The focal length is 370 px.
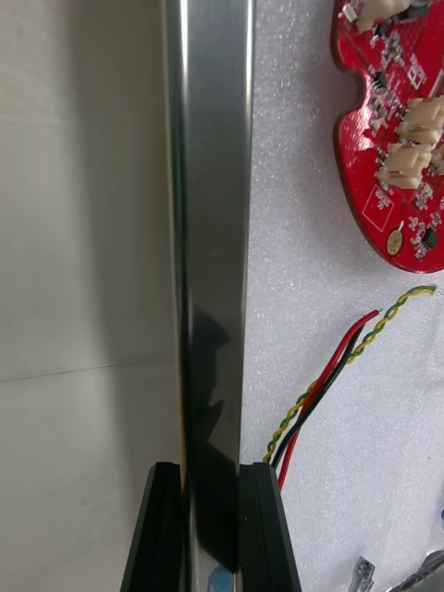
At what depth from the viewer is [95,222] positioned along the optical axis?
0.323ft

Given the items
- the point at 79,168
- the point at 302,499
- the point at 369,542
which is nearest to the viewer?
the point at 79,168

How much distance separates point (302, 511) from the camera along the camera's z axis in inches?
7.47

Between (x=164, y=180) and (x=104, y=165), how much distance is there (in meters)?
0.02

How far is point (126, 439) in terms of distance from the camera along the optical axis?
0.13 m

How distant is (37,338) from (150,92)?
7.3 centimetres

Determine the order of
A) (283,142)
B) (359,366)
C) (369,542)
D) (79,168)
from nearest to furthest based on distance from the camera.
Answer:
(79,168) < (283,142) < (359,366) < (369,542)

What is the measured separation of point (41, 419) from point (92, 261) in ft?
0.17

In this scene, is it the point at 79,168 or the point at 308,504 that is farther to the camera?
the point at 308,504

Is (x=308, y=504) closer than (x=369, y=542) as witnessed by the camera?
Yes

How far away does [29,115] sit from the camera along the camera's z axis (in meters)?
0.08

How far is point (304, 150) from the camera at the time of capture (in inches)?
4.64

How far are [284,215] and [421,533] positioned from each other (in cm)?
26.7

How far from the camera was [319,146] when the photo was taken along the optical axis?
120mm

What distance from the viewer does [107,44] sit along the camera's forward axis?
0.09 m

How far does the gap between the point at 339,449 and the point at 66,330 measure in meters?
0.15

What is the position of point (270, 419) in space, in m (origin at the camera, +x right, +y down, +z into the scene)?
(0.024, 0.053, 0.155)

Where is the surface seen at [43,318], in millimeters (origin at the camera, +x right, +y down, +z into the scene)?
(-48, 6, 103)

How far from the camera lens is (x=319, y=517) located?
19.8 centimetres

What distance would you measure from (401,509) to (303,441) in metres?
0.12

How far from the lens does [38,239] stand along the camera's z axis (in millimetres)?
94

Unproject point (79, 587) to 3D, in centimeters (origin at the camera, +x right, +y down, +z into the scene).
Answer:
(-5.5, 11.8, 14.6)

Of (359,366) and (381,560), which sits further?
(381,560)
